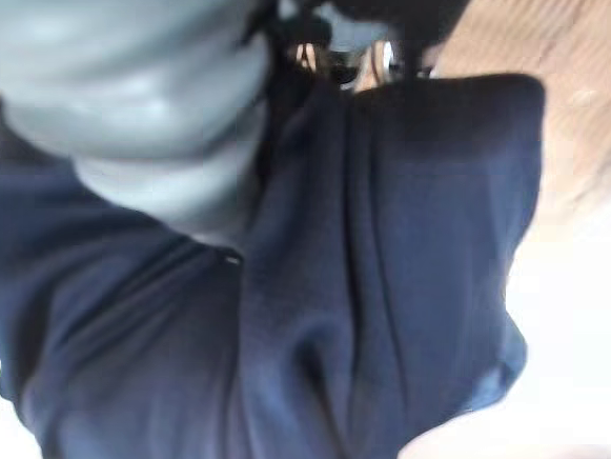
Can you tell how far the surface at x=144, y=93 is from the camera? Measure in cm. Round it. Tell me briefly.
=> The surface at x=144, y=93 sits 5 cm from the camera.
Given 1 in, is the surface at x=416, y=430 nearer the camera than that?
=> No
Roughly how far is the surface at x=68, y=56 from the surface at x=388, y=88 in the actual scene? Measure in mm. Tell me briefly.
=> The distance of the surface at x=68, y=56 from the surface at x=388, y=88 is about 59 mm.
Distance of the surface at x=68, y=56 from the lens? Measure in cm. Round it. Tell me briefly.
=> The distance from the camera to the surface at x=68, y=56 is 5 cm.
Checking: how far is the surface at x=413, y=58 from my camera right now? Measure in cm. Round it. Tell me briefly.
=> The z-distance from the camera to the surface at x=413, y=58 is 9 cm.
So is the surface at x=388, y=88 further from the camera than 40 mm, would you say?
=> Yes
